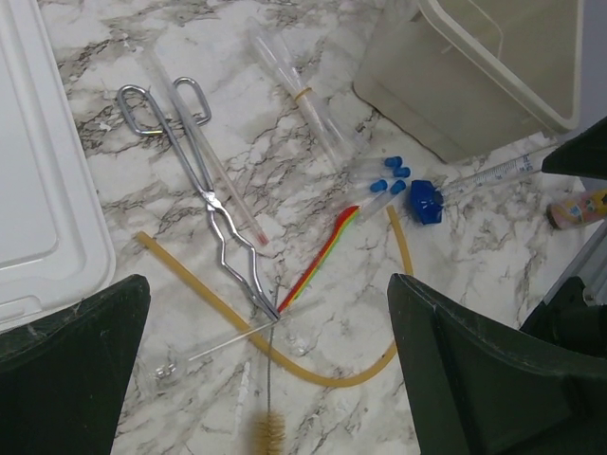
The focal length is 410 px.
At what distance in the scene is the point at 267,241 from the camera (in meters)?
0.370

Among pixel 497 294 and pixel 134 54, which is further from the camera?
pixel 497 294

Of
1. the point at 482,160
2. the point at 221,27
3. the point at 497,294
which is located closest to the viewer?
the point at 221,27

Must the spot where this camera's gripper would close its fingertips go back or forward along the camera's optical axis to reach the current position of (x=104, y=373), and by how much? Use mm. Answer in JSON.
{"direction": "back", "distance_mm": 40}

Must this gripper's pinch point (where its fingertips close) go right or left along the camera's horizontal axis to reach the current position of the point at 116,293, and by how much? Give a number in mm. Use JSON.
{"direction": "left", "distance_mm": 43}

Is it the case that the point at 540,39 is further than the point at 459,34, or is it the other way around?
the point at 540,39

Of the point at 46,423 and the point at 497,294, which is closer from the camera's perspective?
the point at 46,423

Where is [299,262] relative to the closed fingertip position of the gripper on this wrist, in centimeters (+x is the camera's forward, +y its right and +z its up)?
(23.6, 0.8, -1.2)

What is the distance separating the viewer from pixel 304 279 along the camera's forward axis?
1.246 ft

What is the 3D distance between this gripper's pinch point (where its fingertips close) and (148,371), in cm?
19.8

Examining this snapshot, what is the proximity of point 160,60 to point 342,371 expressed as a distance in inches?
12.99

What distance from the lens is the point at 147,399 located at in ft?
0.952

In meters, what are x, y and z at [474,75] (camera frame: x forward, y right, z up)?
(0.388, 0.159, 0.142)

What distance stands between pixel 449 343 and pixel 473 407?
1.6 centimetres

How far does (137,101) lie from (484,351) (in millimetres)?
349

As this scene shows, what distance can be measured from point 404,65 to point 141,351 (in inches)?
13.88

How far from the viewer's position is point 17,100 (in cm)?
29.1

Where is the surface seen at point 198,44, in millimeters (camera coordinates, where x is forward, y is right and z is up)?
(398, -103, 179)

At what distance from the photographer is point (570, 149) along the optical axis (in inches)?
13.41

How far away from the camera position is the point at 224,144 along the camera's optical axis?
0.380 metres

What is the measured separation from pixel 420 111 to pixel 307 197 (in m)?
0.168

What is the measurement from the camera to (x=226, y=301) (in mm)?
339

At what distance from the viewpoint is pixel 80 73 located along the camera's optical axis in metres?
0.332

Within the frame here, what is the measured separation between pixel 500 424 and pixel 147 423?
0.907ft

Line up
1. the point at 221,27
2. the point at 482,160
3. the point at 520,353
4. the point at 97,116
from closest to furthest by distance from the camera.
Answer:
1. the point at 520,353
2. the point at 97,116
3. the point at 221,27
4. the point at 482,160

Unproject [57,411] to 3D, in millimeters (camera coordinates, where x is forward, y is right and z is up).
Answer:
(85, -53, -40)

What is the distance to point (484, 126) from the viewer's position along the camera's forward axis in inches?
17.40
